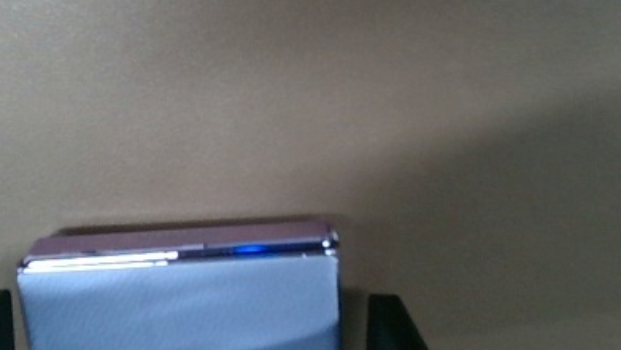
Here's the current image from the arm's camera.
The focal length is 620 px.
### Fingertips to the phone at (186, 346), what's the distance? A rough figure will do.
Approximately 21mm.

